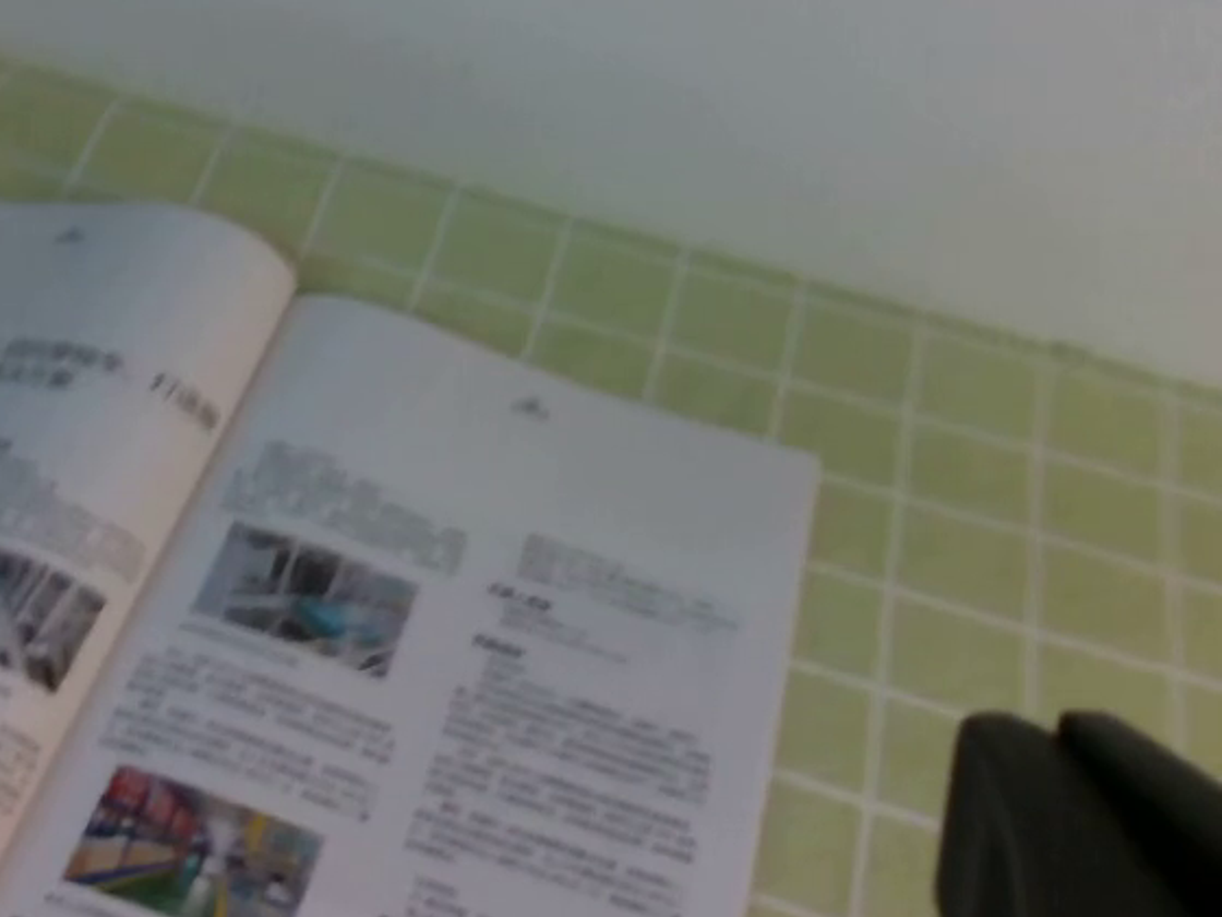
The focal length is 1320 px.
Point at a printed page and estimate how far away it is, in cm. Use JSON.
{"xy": [439, 695], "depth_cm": 41.2}
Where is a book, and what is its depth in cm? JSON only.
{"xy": [273, 618], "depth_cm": 42.0}
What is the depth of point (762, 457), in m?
0.478
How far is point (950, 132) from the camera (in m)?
0.463
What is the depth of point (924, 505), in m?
0.474
